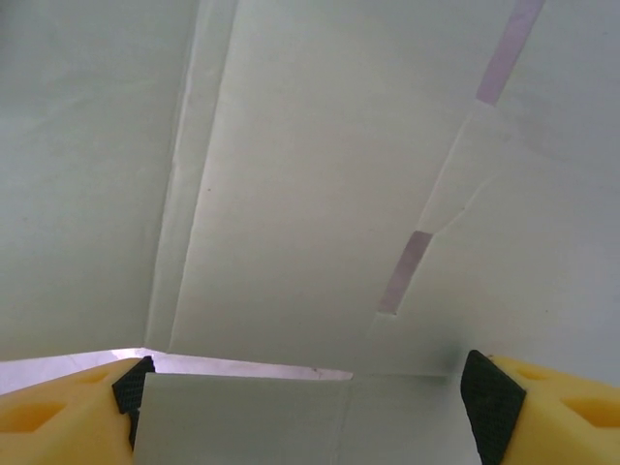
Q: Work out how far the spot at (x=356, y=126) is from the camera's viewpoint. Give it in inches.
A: I'd estimate 3.3 in.
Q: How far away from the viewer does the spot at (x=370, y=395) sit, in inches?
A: Roughly 4.2 in.
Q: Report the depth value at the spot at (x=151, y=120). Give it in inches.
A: That's 3.1 in.
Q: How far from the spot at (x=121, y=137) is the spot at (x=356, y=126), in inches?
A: They're about 2.0 in apart.
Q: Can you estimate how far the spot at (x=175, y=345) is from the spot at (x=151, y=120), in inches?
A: 2.1 in
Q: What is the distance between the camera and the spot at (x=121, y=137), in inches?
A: The camera is 3.1 in from the spot at (x=121, y=137).
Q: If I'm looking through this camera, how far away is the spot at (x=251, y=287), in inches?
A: Its depth is about 3.6 in.
